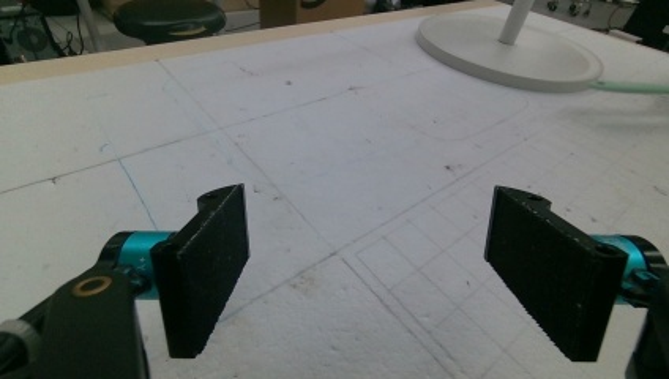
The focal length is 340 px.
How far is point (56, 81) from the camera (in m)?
0.26
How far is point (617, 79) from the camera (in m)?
0.39
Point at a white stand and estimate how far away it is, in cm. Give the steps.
Pixel: (532, 60)
Edge pixels: (422, 23), (597, 58)
Apparent size = sqrt((597 - 422)^2 + (58 - 23)^2) = 178 px
Actual size ≈ 20.5 cm
Depth = focal length * actual size / apparent size = 340 * 20.5 / 178 = 39.2 cm
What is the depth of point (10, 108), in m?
0.23
